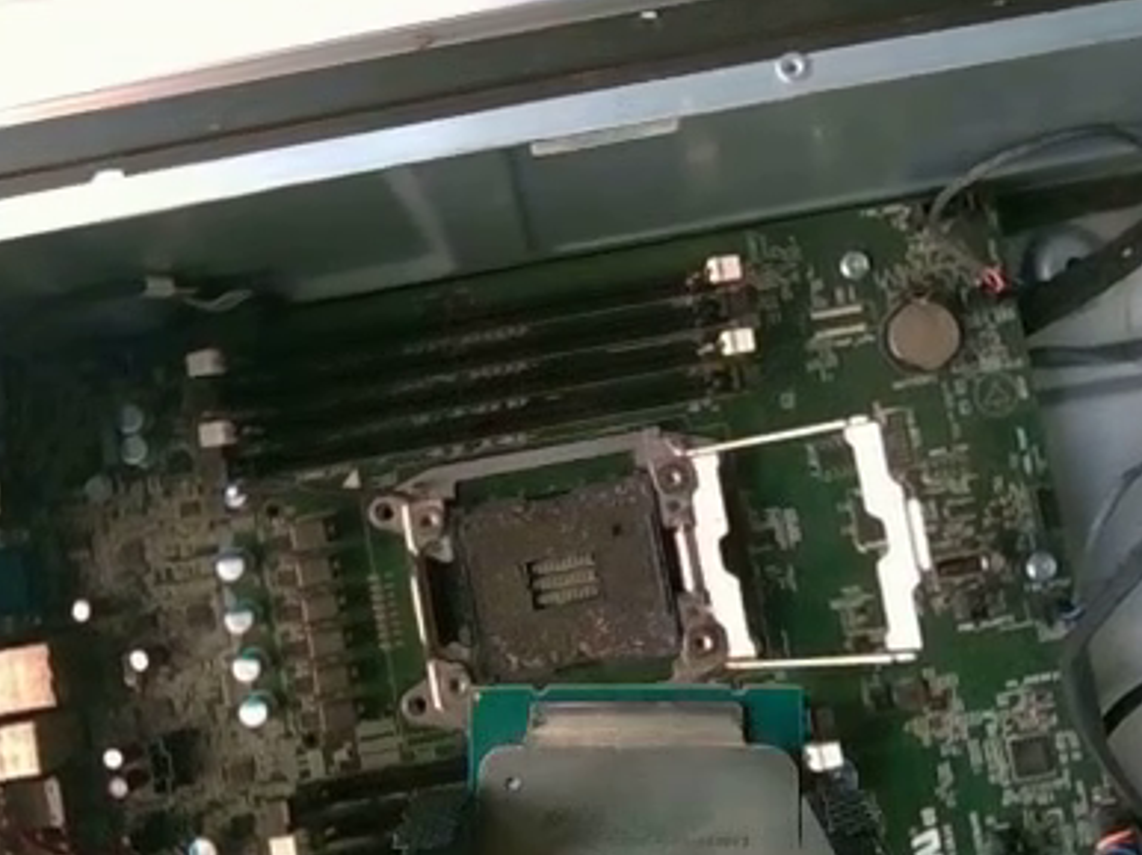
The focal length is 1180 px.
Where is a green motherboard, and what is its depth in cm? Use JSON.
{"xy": [723, 457], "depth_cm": 33.7}
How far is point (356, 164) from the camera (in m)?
0.196
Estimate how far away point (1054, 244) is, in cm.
35.6
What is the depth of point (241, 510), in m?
0.339
